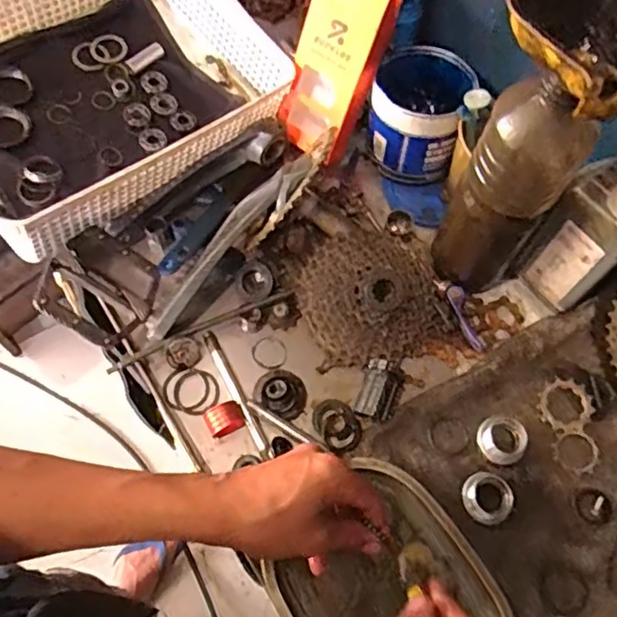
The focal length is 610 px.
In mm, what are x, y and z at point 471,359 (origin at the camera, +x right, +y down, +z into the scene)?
(156, 49, 586)

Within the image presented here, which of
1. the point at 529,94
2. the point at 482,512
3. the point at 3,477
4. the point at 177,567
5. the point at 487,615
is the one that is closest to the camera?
the point at 3,477

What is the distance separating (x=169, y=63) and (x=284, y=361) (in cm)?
36.4

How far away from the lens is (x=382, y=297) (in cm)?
55.5

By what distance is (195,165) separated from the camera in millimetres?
613

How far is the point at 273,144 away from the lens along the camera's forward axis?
0.640 m

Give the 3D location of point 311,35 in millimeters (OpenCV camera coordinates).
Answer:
(3, -268, 602)

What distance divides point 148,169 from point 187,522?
0.320 meters

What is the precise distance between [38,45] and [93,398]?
1.000 metres

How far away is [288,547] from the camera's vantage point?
42.2 centimetres

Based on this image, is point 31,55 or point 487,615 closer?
point 487,615

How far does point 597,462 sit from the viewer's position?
555mm

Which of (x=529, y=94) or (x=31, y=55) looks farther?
(x=31, y=55)

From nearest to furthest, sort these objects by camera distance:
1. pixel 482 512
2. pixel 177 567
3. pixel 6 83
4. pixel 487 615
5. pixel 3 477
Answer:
pixel 3 477
pixel 487 615
pixel 482 512
pixel 6 83
pixel 177 567

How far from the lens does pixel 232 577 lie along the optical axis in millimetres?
1283

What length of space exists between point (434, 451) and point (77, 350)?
3.777ft

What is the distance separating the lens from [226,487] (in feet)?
1.365

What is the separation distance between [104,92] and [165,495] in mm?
453

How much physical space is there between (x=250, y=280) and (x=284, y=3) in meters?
0.378

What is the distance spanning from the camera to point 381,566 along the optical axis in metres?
0.510

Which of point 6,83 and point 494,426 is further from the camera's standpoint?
point 6,83

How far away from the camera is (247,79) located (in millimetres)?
702

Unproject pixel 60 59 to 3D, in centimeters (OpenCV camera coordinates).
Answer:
(-26.8, -26.9, 66.3)
